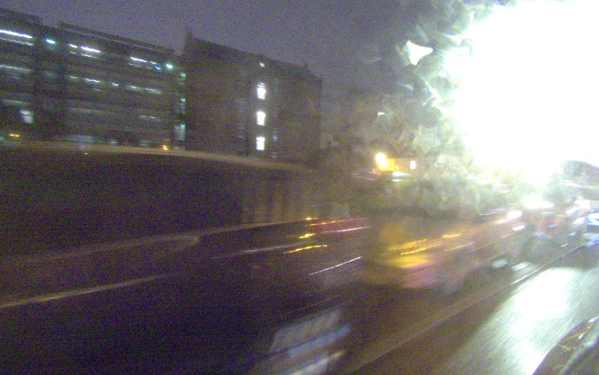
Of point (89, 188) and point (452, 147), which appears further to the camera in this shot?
point (452, 147)

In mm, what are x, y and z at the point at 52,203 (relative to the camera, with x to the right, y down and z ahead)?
(-1059, 65, 1430)

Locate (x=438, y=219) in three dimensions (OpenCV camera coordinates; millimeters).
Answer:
(1961, 423, 4635)

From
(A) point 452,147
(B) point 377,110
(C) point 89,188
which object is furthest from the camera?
(A) point 452,147

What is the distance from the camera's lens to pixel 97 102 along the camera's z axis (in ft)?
127

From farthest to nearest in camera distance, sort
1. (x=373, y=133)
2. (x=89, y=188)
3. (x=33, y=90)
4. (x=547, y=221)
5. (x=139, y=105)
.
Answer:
1. (x=139, y=105)
2. (x=33, y=90)
3. (x=373, y=133)
4. (x=547, y=221)
5. (x=89, y=188)

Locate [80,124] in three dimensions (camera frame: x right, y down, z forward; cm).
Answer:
(-2494, -691, 3767)

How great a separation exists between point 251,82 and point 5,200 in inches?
51.9

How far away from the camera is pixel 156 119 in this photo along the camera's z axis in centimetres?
4254

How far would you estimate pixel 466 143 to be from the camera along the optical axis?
194ft

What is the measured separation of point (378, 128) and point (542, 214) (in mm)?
8913

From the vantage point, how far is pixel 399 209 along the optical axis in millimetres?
5229

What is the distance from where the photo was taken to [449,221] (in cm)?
452

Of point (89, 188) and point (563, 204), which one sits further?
point (563, 204)

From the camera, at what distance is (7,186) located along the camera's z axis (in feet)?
4.52

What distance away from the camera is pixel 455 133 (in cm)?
6176

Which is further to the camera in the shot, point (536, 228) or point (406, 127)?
point (406, 127)

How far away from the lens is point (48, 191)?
1458 millimetres

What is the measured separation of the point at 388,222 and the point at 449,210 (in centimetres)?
97

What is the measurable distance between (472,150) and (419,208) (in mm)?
61710

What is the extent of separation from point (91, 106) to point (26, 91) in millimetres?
5872

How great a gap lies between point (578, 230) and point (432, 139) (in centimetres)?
6029

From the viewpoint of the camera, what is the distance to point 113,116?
130 feet
